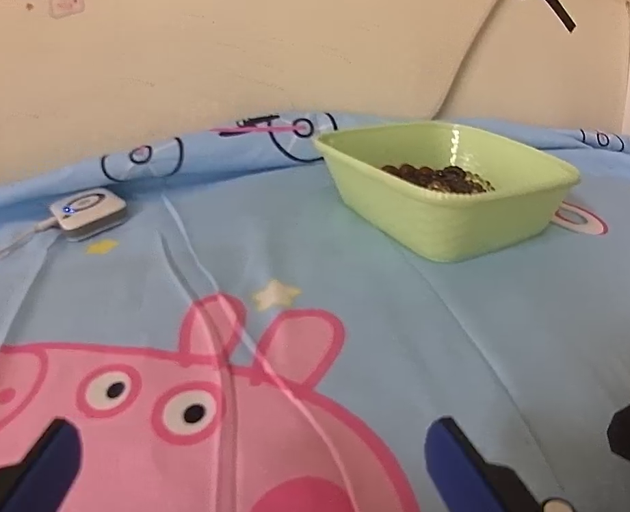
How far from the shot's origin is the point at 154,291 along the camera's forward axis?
0.802 feet

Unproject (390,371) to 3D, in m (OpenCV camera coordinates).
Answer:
(0.036, 0.052, 0.189)

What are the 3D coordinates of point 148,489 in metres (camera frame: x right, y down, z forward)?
(-0.062, 0.088, 0.134)

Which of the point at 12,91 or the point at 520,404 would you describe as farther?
the point at 12,91

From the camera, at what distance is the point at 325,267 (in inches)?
10.33

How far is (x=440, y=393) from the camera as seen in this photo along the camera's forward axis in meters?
0.176

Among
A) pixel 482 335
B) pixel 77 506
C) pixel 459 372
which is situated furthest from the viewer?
pixel 482 335

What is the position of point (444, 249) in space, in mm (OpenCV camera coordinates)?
(82, -6, 260)

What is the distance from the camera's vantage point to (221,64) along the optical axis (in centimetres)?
38.2

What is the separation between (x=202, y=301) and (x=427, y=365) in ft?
0.421

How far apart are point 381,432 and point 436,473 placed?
0.061 meters

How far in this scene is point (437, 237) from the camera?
0.254 meters

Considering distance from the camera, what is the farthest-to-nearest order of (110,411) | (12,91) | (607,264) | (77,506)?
(12,91) > (607,264) > (110,411) > (77,506)

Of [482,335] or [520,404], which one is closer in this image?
[520,404]

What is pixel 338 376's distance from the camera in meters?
0.186

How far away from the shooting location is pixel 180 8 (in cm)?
34.3

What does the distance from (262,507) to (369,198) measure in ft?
0.707

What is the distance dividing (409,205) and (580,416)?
6.02 inches

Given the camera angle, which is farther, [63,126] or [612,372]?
[63,126]

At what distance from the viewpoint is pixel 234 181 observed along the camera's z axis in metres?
0.386

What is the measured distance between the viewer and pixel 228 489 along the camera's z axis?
136mm

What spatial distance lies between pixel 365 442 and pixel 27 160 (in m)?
0.420

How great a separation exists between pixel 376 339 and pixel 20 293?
0.241 meters
